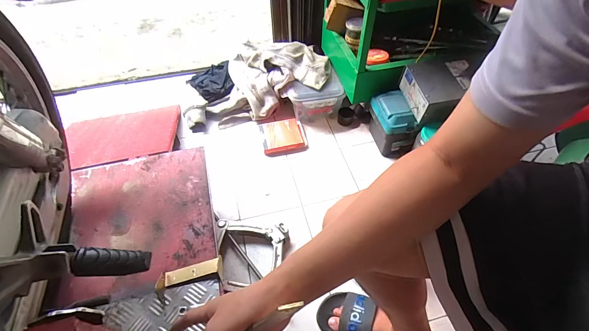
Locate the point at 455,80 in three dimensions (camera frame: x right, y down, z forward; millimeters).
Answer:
(467, -247, 876)

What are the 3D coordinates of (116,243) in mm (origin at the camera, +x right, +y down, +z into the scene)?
(-402, 177, 681)

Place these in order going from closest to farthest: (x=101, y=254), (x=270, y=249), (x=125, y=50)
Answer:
1. (x=101, y=254)
2. (x=270, y=249)
3. (x=125, y=50)

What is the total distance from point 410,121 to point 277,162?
44.8cm

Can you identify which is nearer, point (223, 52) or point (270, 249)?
point (270, 249)

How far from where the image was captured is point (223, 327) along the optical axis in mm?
305

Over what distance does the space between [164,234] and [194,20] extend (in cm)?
128.6

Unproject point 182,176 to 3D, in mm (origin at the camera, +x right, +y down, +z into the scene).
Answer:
(-294, 29, 790)

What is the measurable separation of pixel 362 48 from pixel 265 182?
50.2 centimetres

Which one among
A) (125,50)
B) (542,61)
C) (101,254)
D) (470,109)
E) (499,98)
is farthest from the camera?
(125,50)

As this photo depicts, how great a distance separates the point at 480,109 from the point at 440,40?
3.310 feet

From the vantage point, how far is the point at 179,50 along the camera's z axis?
150.3 cm

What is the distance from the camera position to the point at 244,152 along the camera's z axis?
104.8 cm

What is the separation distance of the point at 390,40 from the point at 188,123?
812 millimetres

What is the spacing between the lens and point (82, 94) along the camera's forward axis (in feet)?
3.947

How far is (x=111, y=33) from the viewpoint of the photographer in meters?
1.484

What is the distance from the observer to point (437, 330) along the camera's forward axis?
2.347 ft

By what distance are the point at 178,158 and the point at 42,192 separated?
385 mm

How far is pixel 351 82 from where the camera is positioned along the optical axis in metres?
1.093

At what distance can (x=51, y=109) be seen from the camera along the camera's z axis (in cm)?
64.0

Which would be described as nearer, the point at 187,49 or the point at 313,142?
the point at 313,142

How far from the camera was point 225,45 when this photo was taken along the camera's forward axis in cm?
155.0

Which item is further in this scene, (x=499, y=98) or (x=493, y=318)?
(x=493, y=318)
